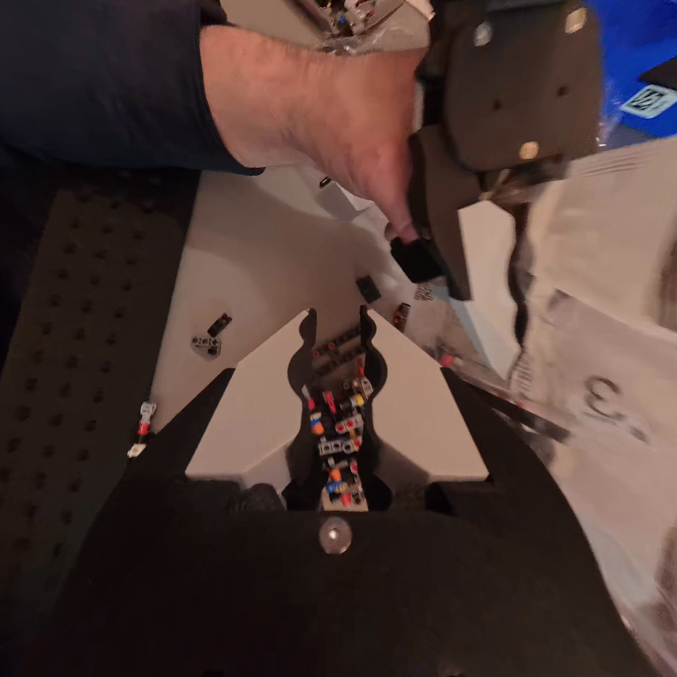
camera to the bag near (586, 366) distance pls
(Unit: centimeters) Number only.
11.8

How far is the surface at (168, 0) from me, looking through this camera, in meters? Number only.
0.154

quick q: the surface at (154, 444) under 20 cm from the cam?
yes

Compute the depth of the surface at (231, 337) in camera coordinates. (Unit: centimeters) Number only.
25.2

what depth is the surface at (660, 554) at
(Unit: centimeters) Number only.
10.9

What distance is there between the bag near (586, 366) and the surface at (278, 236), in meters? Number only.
0.244

